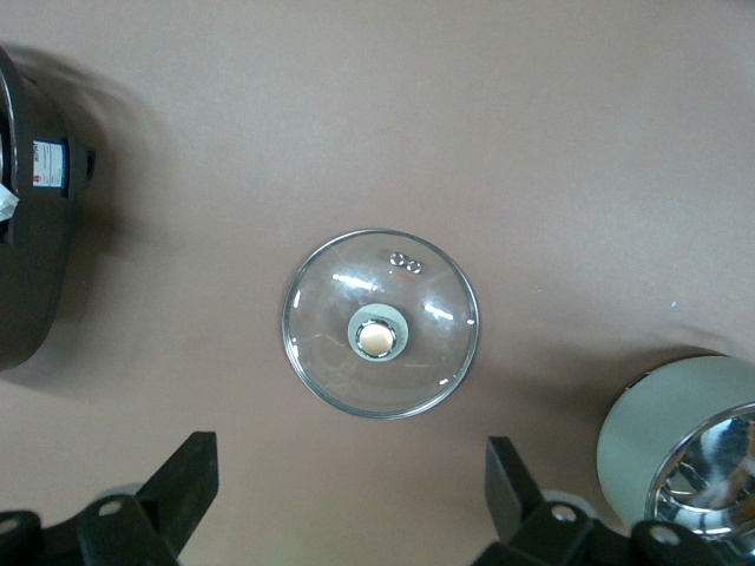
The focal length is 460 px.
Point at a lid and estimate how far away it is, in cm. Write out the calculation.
Position in the image: (381, 318)
Endpoints: (289, 293), (472, 354)
Span in pixels = √((472 - 289)² + (354 - 293)²) = 193 px
Actual span ≈ 23.8 cm
Depth = focal length × actual span / span in pixels = 460 × 23.8 / 193 = 56.7 cm
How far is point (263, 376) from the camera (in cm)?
58.8
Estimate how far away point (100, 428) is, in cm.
61.4
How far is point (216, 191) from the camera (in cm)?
55.0
